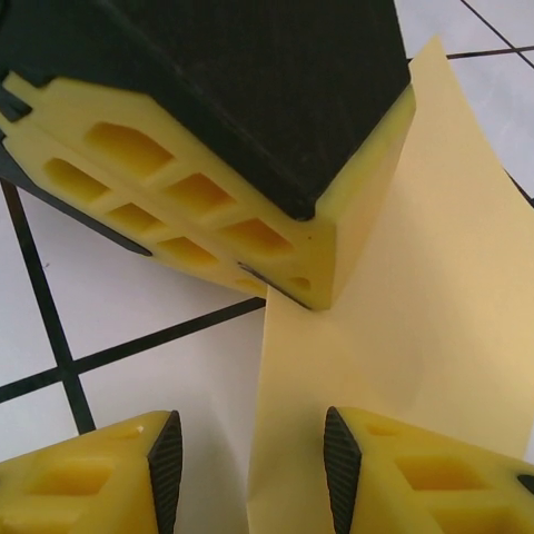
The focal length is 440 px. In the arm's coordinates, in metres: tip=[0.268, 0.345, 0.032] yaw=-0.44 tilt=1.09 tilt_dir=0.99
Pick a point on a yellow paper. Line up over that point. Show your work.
Yellow paper: at (435, 339)
Where the gripper would land: (233, 455)
Error right in the picture ≈ 0.065 m
Error up in the picture ≈ 0.037 m
Picture right, in the arm's axes = (cos(yaw), sin(yaw)) = (cos(-0.44), sin(-0.44)) = (0.905, -0.426)
Picture up, in the arm's axes = (-sin(yaw), cos(yaw)) = (0.426, 0.905)
Move = error right × picture right + error up × picture up = 0.065 × (0.905, -0.426) + 0.037 × (0.426, 0.905) = (0.075, 0.006) m
New position = tip + move = (0.268, 0.345) + (0.075, 0.006) = (0.343, 0.351) m
Distance to move = √(0.075² + 0.006²) = 0.075 m
Lined up to begin with (within 0.02 m)? 0.075 ≥ 0.02, so no
